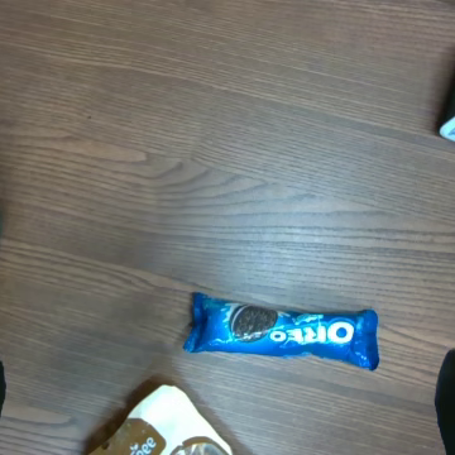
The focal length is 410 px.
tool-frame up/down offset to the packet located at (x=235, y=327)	down 18.8 cm
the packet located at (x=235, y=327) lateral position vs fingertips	right 2.0 cm
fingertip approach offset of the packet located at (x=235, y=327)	24.2 cm
